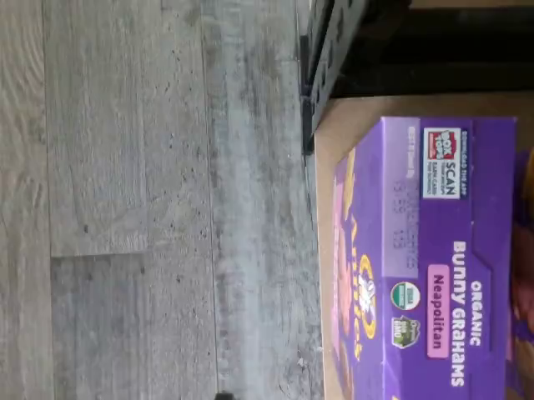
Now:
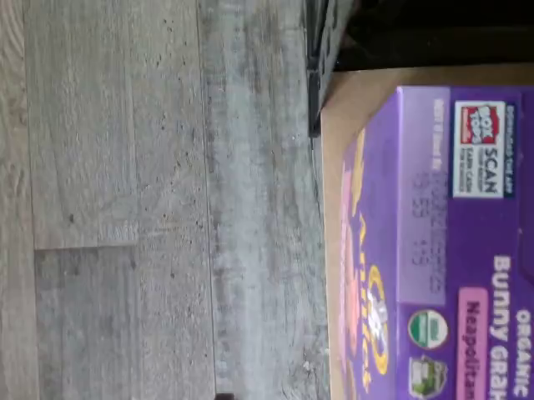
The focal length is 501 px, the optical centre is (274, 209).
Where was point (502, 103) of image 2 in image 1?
[458, 129]
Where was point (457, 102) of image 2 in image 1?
[425, 129]
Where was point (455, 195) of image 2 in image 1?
[424, 196]
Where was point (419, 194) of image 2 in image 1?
[398, 196]
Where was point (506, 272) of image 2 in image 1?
[463, 253]
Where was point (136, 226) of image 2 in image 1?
[145, 235]
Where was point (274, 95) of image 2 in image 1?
[271, 118]
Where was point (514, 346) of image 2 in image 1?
[470, 308]
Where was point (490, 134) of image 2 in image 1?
[449, 152]
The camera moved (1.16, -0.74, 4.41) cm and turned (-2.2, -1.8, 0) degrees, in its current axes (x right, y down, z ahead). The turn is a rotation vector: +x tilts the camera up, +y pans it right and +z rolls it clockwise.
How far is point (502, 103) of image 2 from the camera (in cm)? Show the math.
Match in image 1: (458, 129)
Lens distortion: small
Without the rotation = (458, 129) rotated by (2.2, 1.8, 0) degrees = (477, 108)
Parallax in x = 477 - 502 = -25 px
Pixels from centre = 477 - 274 = 203 px
Depth = (focal length * move right - pixels from centre * move ahead) / parallax = (501 * 1.16 - 203 * 4.41) / (-25) = (581.16 - 895.23) / (-25) = -314.07 / (-25) = 12.6 cm
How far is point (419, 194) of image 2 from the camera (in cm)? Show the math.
Match in image 1: (398, 196)
Lens distortion: small
Without the rotation = (398, 196) rotated by (2.2, 1.8, 0) degrees = (415, 177)
Parallax in y = 177 - 194 = -17 px
Pixels from centre = 177 - 209 = -32 px
Depth = (focal length * move down - pixels from centre * move ahead) / parallax = (501 * (-0.74) - (-32) * 4.41) / (-17) = (-370.74 - (-141.12)) / (-17) = -229.62 / (-17) = 13.5 cm
